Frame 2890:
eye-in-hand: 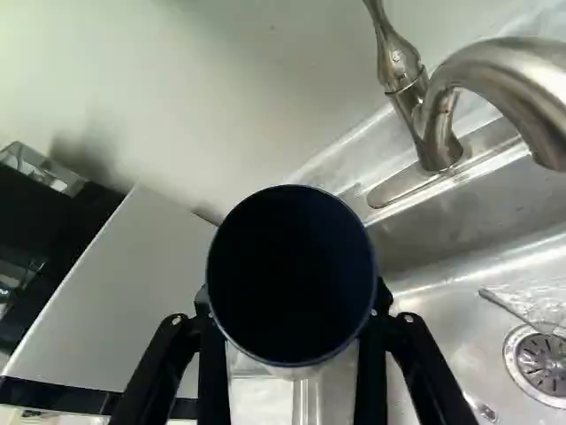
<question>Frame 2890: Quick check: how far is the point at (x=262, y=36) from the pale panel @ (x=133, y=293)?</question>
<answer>Approximately 461 millimetres.</answer>
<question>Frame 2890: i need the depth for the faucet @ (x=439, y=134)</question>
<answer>Approximately 259 millimetres.</answer>
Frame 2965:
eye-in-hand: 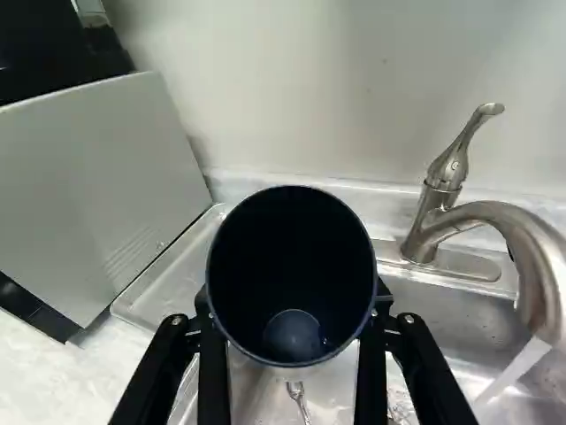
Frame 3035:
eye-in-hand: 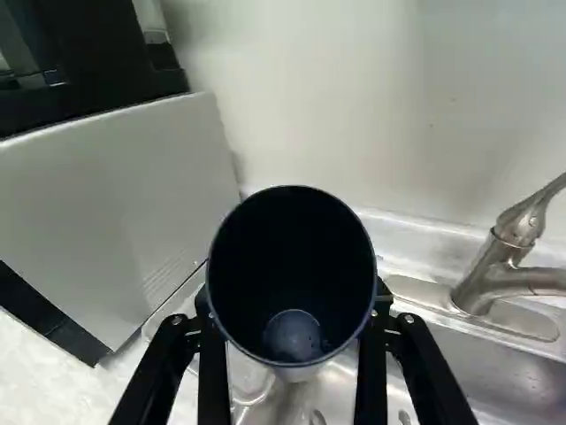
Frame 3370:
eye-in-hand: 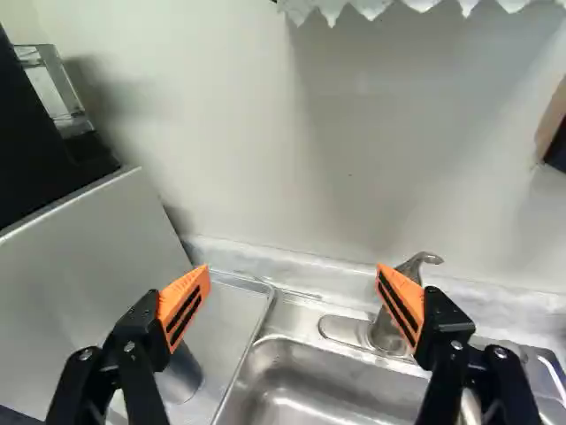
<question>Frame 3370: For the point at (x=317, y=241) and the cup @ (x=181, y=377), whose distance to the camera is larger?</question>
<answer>The point at (x=317, y=241).</answer>
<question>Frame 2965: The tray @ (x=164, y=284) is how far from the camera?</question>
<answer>Approximately 409 millimetres.</answer>
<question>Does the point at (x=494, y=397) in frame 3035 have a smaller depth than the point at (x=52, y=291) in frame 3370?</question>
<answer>No.</answer>
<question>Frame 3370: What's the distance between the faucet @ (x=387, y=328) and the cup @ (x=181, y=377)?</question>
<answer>Approximately 345 millimetres.</answer>
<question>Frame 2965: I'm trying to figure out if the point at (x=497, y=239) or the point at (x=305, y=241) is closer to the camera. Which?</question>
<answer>The point at (x=305, y=241).</answer>
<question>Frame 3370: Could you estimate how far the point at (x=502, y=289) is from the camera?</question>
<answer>Approximately 389 millimetres.</answer>
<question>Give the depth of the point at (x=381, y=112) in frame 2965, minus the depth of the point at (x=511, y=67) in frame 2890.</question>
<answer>253 millimetres.</answer>
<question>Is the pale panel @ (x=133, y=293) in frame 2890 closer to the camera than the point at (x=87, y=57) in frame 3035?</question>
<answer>No.</answer>
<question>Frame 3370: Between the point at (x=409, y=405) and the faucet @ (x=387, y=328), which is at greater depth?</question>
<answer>The point at (x=409, y=405).</answer>
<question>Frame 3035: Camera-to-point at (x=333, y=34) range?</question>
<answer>Approximately 313 millimetres.</answer>
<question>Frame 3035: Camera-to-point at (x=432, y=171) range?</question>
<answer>Approximately 363 millimetres.</answer>
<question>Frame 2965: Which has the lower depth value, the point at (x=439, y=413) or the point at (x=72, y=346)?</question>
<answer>The point at (x=439, y=413).</answer>
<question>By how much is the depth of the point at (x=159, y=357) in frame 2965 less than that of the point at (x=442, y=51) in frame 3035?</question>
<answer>177 millimetres.</answer>
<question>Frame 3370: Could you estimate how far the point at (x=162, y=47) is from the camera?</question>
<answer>Approximately 329 millimetres.</answer>
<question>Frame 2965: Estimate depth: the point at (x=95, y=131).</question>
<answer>Approximately 297 millimetres.</answer>
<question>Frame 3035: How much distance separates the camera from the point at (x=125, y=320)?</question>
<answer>Approximately 314 millimetres.</answer>
